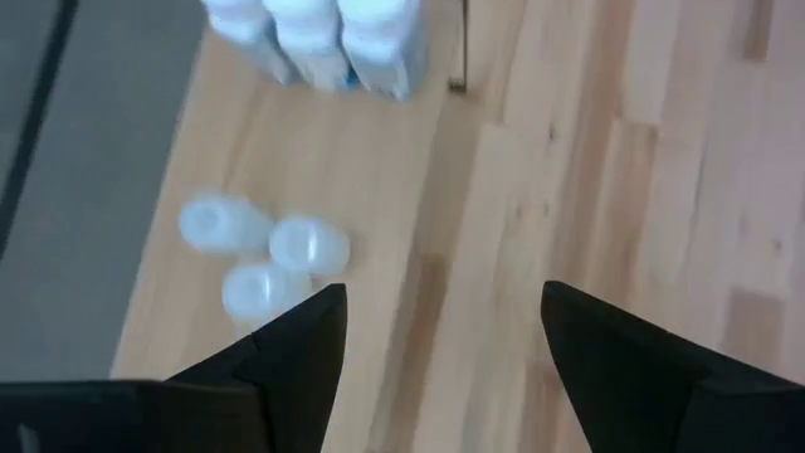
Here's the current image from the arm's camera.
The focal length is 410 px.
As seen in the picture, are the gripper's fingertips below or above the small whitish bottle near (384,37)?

The gripper's fingertips appear below the small whitish bottle near (384,37) in the picture.

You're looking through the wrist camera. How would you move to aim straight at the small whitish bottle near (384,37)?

Just 0.02 m left and 0.08 m up.

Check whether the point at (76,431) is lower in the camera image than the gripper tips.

Yes.

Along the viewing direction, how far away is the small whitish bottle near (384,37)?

Roughly 0.23 m.

